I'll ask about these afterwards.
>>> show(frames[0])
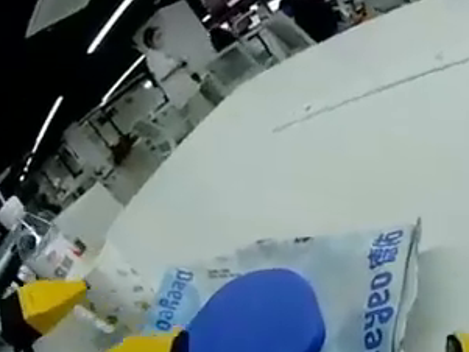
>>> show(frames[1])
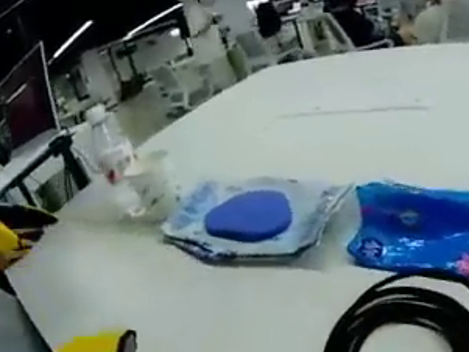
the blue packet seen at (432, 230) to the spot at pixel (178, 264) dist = 26.2 centimetres
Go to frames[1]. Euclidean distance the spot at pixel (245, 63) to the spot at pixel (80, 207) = 303.4 centimetres
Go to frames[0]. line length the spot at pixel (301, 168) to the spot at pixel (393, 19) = 59.5 centimetres
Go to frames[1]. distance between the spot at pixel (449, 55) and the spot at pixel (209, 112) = 70.1 centimetres
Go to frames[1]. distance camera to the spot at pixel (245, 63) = 339.4 centimetres
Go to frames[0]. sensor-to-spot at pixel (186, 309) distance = 24.8 centimetres
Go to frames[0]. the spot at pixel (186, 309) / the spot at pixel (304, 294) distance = 11.6 centimetres
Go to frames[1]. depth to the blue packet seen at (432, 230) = 22.9 centimetres
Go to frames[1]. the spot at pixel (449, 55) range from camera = 71.6 centimetres
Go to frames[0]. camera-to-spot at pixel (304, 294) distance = 17.2 centimetres
